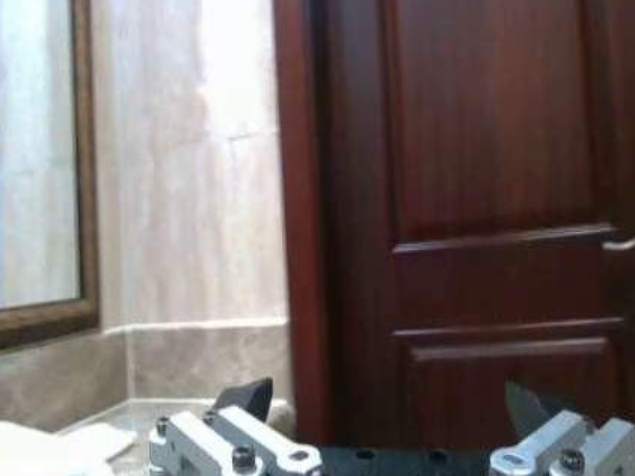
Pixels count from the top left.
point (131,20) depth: 113.0 centimeters
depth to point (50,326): 90.7 centimeters
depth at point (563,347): 92.1 centimeters
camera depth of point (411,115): 101.7 centimeters
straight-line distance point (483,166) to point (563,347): 31.0 centimeters
